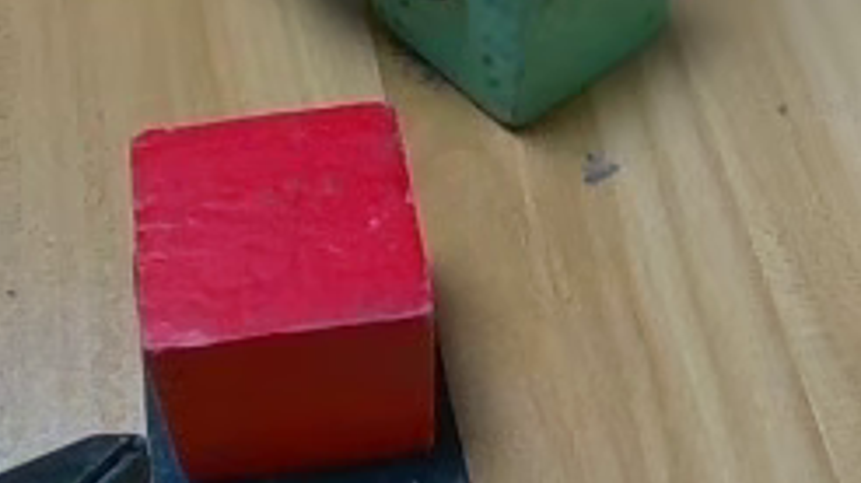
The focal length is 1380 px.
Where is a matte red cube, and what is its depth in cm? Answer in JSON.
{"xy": [285, 288], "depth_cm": 18.2}
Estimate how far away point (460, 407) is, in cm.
21.6
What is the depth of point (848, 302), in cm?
22.6
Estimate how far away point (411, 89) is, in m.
0.250
